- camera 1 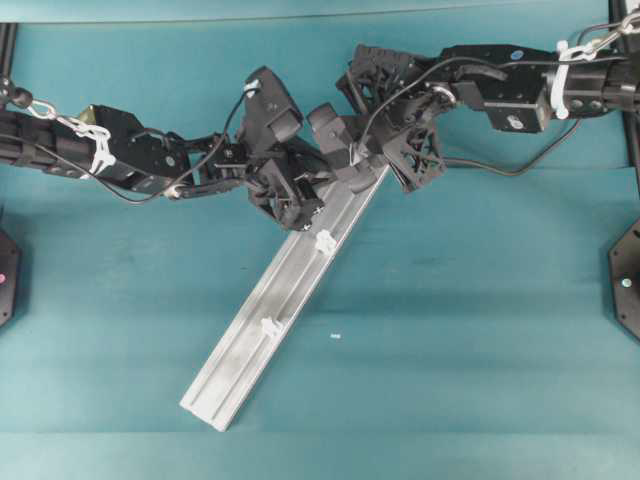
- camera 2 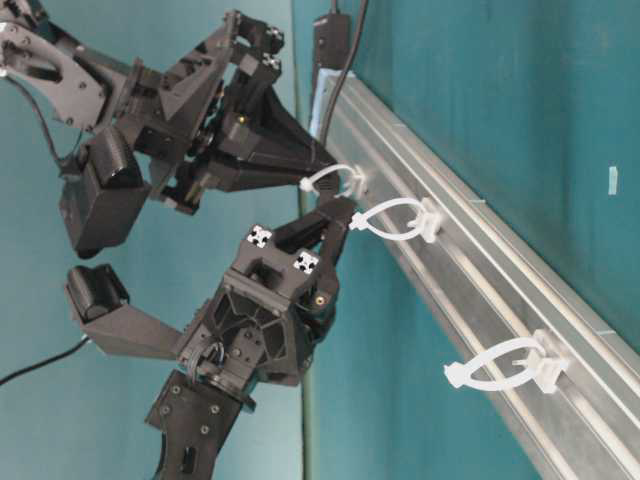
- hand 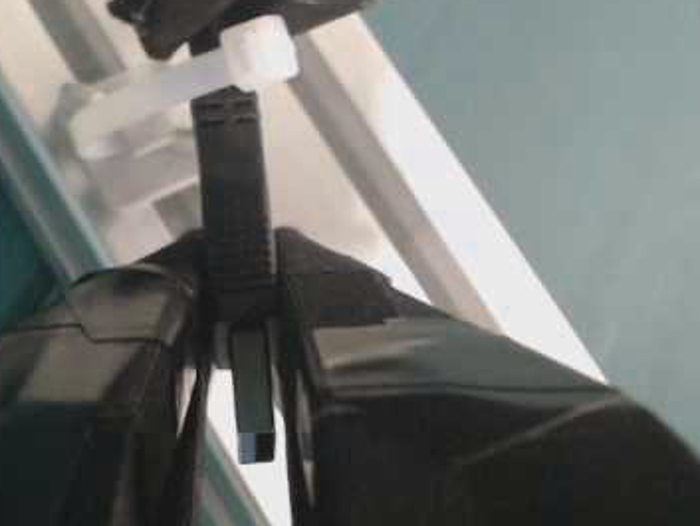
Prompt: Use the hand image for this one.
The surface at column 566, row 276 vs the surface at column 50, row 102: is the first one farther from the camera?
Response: yes

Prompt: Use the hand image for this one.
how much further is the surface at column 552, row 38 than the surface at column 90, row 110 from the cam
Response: 85 mm

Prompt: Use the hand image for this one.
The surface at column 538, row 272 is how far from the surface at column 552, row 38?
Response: 48 mm

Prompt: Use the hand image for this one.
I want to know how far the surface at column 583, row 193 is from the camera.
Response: 231 mm

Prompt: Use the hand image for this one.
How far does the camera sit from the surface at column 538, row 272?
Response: 223 mm

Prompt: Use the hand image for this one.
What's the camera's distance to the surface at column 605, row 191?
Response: 232 mm

